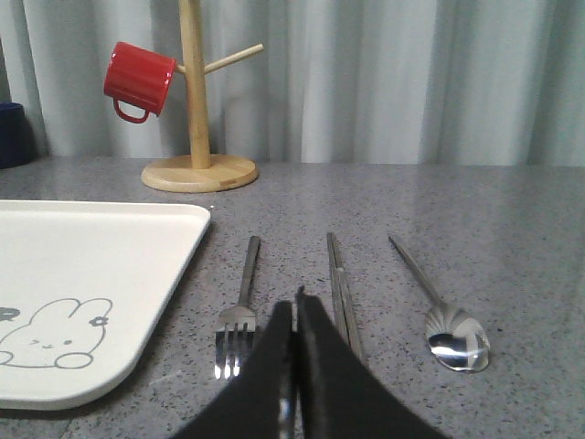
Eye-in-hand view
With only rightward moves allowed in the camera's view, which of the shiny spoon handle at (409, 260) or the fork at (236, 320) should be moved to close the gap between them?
the fork

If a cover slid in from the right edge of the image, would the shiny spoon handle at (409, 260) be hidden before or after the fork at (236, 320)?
before

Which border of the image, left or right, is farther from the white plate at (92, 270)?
right

